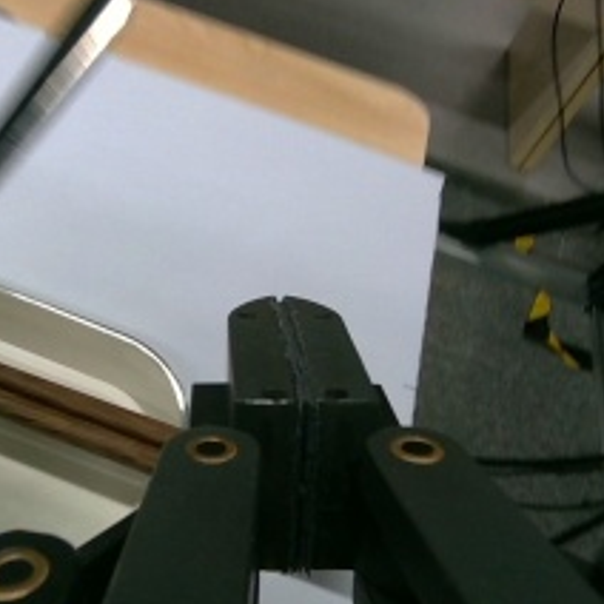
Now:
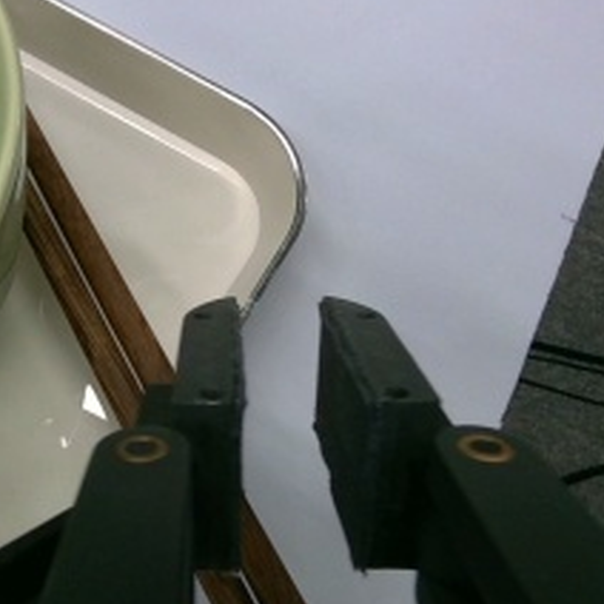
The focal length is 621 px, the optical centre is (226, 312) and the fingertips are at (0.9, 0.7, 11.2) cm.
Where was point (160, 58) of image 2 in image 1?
[46, 306]
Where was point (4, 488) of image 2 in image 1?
out of view
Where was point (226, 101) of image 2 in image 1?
[108, 337]
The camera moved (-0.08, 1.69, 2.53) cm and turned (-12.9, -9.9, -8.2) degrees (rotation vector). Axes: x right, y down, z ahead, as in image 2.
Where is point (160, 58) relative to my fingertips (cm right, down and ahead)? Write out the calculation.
Match in image 1: (46, 306)
Lens distortion: small
Without the rotation = (46, 306) rotated by (12.9, 9.9, 8.2) degrees = (167, 148)
Parallax in y = 148 - 58 = 90 px
Pixels from centre = 148 - 312 = -164 px
Depth = (focal length · move down - pixels from centre · move ahead) / parallax = (621 · 1.69 - (-164) · 2.53) / 90 = (1049.49 - (-414.92)) / 90 = 1464.41 / 90 = 16.3 cm
Right of the camera = (x - centre x) · depth / focal length = (160 - 226) · 16.3 / 621 = -1.7 cm
Down from the camera = (y - centre y) · depth / focal length = (58 - 312) · 16.3 / 621 = -6.7 cm
Offset = (right, down, depth) - fingertips = (-1.7, -6.7, 16.3) - (0.9, 0.7, 11.2) = (-2.6, -7.4, 5.1) cm
Between the fingers? no
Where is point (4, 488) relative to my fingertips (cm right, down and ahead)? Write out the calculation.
Match in image 1: out of view, so can't triangulate
Estimated depth ≈ 13.4 cm
Right of the camera = (x - centre x) · depth / focal length = (4 - 226) · 13.4 / 621 = -4.8 cm
Down from the camera = (y - centre y) · depth / focal length = (488 - 312) · 13.4 / 621 = 3.8 cm
Offset = (right, down, depth) - fingertips = (-4.8, 3.8, 13.4) - (0.9, 0.7, 11.2) = (-5.7, 3.1, 2.2) cm
Between the fingers? no
